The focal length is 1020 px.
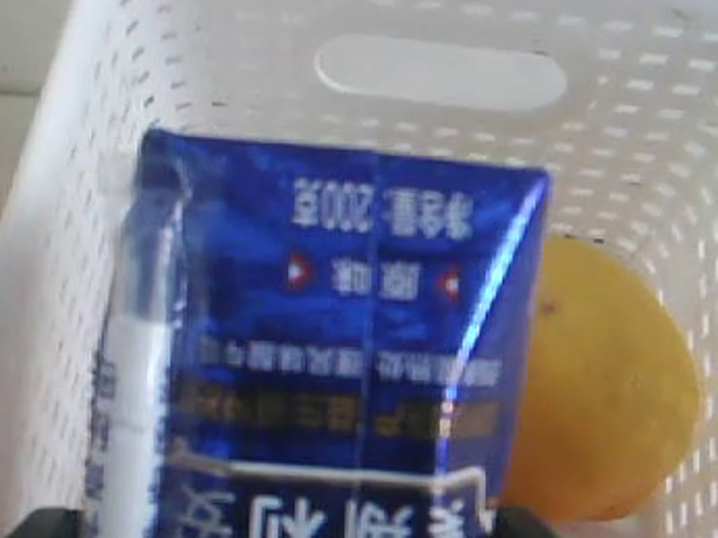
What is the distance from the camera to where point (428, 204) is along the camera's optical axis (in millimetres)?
100

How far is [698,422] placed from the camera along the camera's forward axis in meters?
0.226

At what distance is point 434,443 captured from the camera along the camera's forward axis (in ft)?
0.319

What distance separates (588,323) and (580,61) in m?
0.054

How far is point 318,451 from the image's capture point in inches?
3.74

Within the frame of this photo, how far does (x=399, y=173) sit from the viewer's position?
0.100m

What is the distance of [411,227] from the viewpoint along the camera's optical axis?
0.326ft

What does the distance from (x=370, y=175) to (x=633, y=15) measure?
0.405 feet

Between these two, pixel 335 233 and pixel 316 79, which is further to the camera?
pixel 316 79

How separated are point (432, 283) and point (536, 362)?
11.0cm

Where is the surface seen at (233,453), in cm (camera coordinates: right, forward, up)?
(-1.2, 9.4, -1.7)

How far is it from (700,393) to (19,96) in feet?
0.641

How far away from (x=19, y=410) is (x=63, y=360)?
0.071ft

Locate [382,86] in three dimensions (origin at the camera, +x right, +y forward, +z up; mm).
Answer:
(5, 231, 41)

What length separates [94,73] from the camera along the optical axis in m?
0.192

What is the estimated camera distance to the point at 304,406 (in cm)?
9.5

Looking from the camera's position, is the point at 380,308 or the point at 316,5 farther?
the point at 316,5

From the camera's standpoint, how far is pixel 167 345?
94mm

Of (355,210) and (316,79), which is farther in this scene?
(316,79)

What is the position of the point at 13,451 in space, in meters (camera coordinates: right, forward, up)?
(-0.059, 0.171, -0.031)

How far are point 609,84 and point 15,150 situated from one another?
0.157 metres
